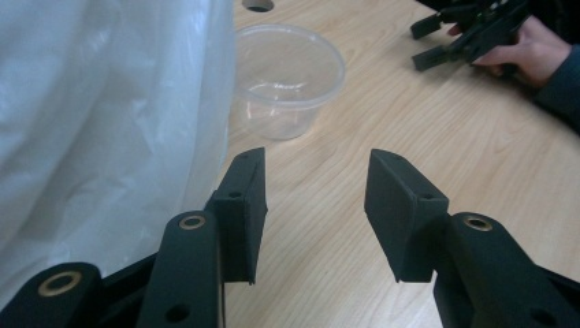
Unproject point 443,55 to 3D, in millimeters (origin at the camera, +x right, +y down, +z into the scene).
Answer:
(197, -140, 377)

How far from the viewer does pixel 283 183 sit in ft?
0.910

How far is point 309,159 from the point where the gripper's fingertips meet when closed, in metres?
0.184

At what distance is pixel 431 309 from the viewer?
22.9 cm

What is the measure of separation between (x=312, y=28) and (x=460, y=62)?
22.5cm

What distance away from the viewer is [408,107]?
363mm

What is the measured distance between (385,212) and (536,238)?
282 mm

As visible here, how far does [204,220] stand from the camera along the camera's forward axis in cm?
7.1

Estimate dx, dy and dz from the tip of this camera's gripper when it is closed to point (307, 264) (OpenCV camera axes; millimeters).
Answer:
(4, 72, 123)

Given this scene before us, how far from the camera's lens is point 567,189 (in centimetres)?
31.9

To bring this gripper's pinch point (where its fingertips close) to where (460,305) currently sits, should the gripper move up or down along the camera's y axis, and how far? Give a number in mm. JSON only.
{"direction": "down", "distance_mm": 24}

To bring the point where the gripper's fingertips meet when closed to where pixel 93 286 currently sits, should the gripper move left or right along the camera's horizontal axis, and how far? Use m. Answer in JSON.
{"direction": "left", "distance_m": 0.047}

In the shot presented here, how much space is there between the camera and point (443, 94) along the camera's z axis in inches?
15.23

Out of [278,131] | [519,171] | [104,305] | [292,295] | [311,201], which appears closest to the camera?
[104,305]

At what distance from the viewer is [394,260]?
85mm

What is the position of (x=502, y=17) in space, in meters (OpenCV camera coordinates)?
(0.248, -0.172, 0.343)

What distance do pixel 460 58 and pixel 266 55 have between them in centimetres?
23.9

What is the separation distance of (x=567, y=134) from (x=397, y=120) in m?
0.226

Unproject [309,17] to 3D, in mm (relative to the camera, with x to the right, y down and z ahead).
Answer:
(30, -227, 455)

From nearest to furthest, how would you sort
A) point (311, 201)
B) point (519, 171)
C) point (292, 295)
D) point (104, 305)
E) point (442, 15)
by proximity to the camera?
point (104, 305) < point (292, 295) < point (311, 201) < point (519, 171) < point (442, 15)

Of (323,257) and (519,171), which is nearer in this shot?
(323,257)

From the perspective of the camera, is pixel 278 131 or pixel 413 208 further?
pixel 278 131

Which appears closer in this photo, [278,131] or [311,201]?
[311,201]

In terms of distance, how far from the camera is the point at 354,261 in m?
0.243

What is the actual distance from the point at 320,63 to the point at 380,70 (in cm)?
12.9

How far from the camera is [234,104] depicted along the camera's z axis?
0.328 m

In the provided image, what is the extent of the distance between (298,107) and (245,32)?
11.7cm
